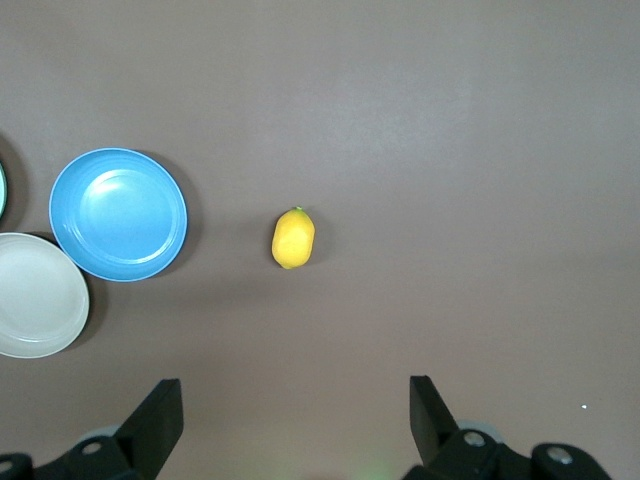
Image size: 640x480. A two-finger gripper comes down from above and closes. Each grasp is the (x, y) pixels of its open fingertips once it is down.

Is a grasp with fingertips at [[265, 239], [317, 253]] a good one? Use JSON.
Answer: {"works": true}

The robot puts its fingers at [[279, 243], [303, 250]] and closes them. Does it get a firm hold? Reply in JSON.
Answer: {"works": false, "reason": "too_narrow"}

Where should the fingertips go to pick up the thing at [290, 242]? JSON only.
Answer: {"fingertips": [[267, 233], [319, 243]]}

